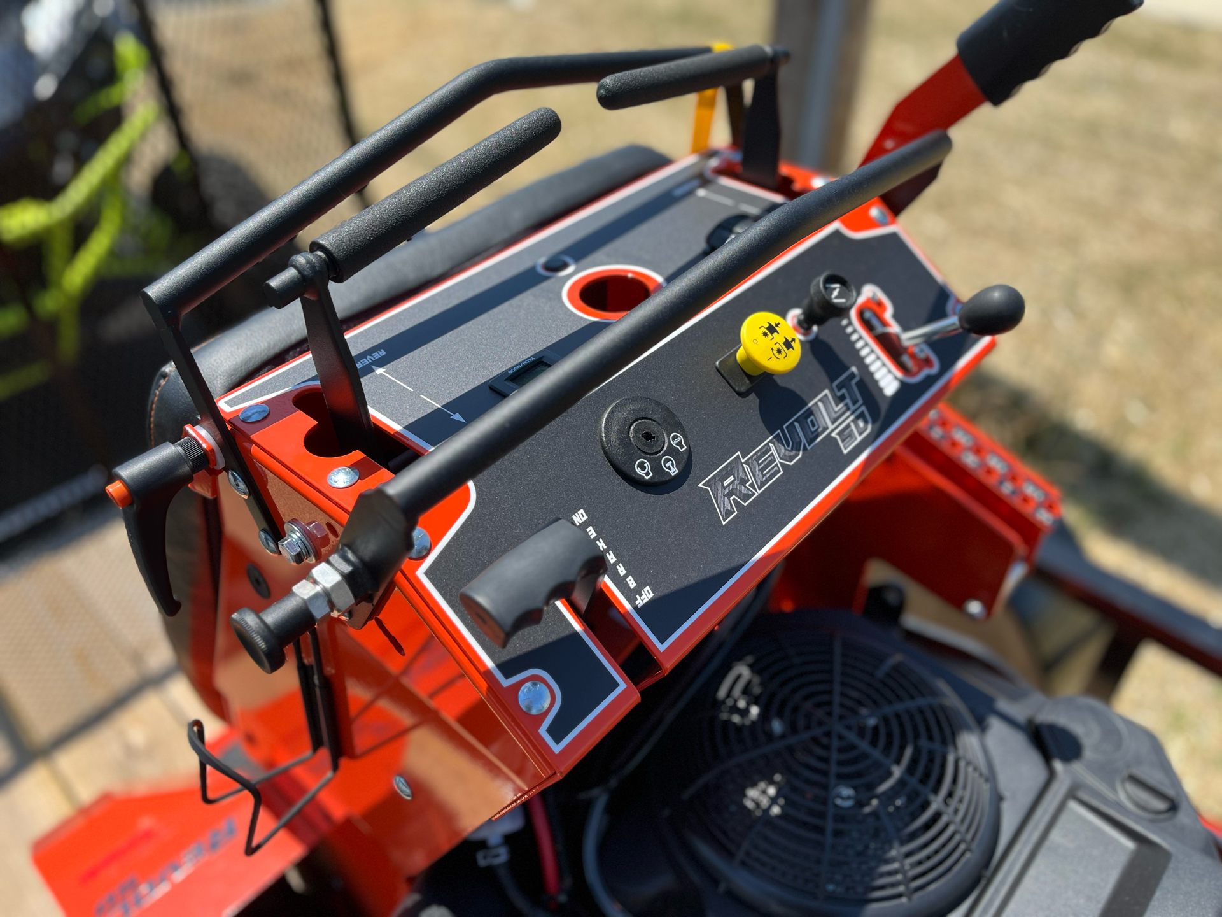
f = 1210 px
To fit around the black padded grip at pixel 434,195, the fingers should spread 1 in.
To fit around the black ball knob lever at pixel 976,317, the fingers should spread 1 in.
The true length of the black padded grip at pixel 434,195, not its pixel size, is 6 in.
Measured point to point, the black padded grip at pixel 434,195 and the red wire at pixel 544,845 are 18 in apart.
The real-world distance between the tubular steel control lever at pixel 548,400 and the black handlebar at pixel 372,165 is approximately 7 in.
